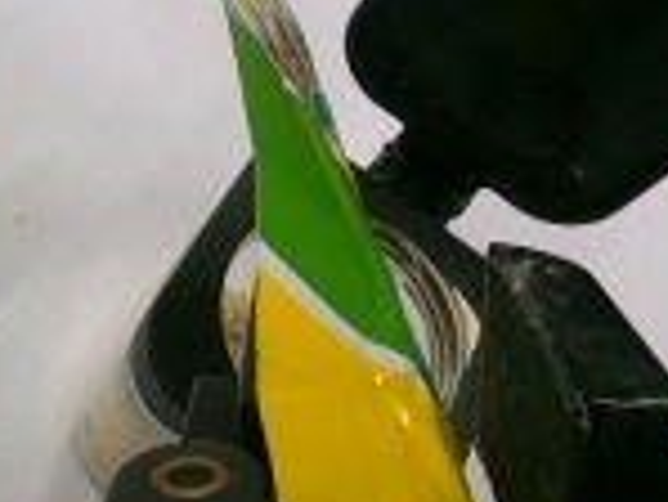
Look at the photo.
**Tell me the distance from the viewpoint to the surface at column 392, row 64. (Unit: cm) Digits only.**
21.6

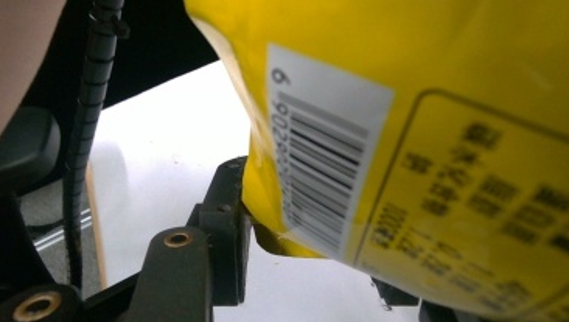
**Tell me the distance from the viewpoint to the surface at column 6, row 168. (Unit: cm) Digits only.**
19.9

